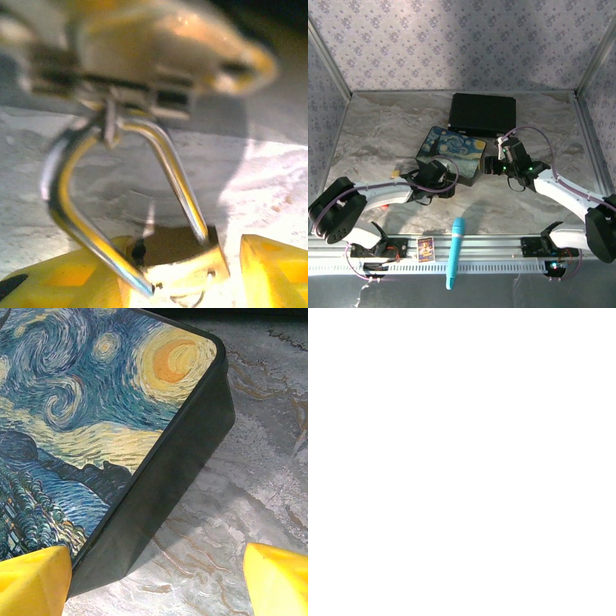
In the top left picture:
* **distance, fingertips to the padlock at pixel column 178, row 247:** 0.5 centimeters
